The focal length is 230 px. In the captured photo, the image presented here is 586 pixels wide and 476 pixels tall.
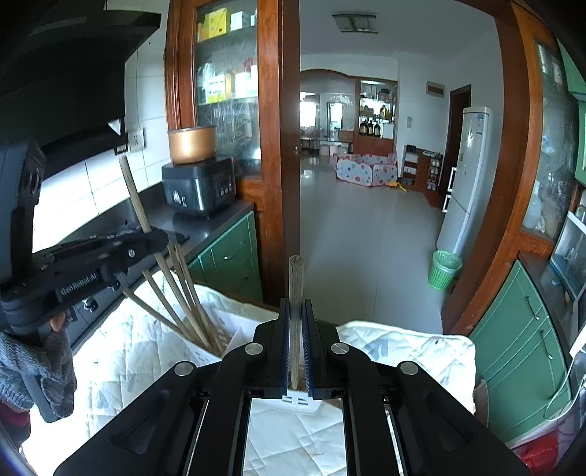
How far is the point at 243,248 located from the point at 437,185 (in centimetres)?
388.8

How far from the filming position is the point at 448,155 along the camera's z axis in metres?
2.988

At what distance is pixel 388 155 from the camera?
3.850 metres

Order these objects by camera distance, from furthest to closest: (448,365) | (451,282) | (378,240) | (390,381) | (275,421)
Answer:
(378,240) > (451,282) > (448,365) > (275,421) > (390,381)

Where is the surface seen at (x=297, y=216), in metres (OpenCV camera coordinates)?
(0.034, -0.191, 1.320)

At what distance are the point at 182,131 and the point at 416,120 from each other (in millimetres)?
4028

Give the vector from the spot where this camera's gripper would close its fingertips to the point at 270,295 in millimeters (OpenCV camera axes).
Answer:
(-134, 250, 1256)

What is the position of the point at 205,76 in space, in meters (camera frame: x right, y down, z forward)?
(-0.440, -0.875, 0.831)

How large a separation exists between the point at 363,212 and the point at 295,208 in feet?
5.759

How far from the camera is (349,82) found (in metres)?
3.623

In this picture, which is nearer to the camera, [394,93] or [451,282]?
[451,282]

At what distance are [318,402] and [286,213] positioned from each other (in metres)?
0.957

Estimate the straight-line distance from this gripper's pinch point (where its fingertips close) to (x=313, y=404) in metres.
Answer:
0.207

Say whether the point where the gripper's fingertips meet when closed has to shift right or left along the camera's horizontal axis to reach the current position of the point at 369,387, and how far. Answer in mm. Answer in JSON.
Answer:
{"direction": "right", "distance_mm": 22}

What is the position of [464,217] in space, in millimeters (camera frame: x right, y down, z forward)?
(1354, -249, 1378)

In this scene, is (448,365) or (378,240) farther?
(378,240)

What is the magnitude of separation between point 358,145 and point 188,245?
445.8 cm

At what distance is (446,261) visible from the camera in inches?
60.39

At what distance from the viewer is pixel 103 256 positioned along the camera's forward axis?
0.329ft

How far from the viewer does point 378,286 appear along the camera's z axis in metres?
1.648

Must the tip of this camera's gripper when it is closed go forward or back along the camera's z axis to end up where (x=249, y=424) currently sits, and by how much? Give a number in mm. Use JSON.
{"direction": "forward", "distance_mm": 131}

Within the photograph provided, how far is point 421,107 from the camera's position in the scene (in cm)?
292.7

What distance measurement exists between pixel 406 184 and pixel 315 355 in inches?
170.24

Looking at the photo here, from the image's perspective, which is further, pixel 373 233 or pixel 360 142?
pixel 360 142

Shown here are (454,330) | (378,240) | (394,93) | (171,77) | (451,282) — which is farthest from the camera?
(394,93)

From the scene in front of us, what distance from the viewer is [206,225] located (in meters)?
0.837

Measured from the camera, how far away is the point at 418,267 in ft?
5.956
